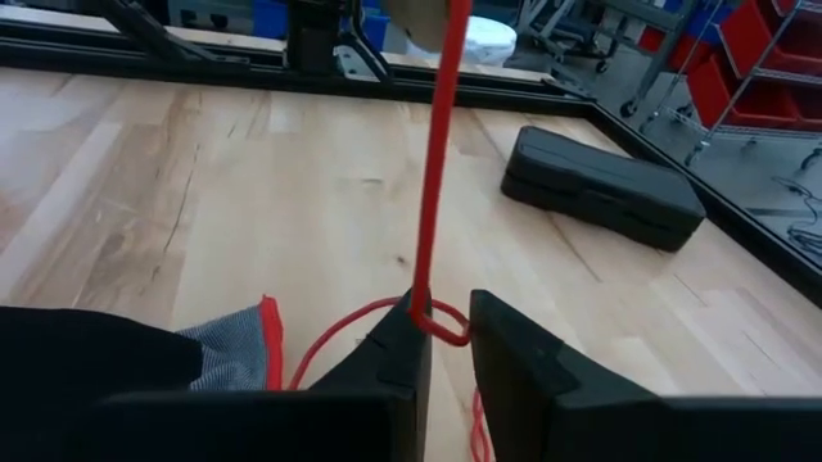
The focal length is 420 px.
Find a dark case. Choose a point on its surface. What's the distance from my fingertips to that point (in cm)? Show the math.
Where the fingertips would meet: at (453, 304), depth: about 10.9 cm
Dark case: at (614, 191), depth: about 32.9 cm
Forward = object depth - fingertip depth = 32.9 - 10.9 = 22.0 cm
Right of the fingertips: about 15.0 cm
Down from the fingertips: about -5.1 cm
Distance = sqrt(forward^2 + right^2 + down^2) = sqrt(22.0^2 + 15.0^2 + (-5.1)^2) = 27.1 cm
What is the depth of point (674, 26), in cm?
270.1
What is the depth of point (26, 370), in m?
0.163
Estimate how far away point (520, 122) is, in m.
0.501
